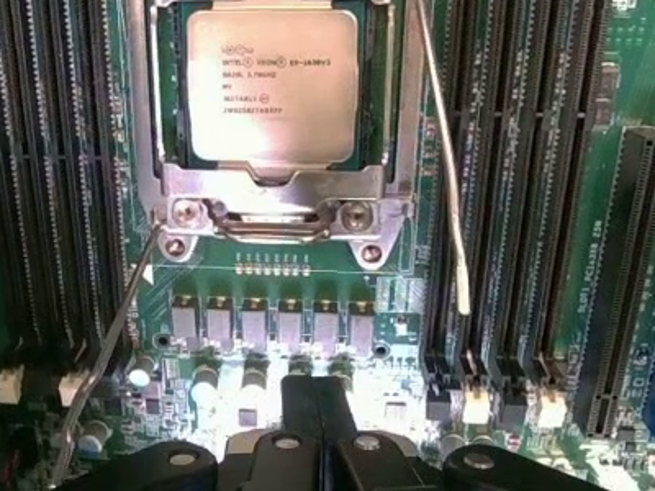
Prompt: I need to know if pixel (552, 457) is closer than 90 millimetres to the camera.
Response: no

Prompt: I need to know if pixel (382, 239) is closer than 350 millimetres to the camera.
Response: yes

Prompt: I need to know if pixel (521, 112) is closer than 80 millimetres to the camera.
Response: no

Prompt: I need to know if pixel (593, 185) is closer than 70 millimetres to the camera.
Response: no

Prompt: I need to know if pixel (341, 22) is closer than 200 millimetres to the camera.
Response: yes

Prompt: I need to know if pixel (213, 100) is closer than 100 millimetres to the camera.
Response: no

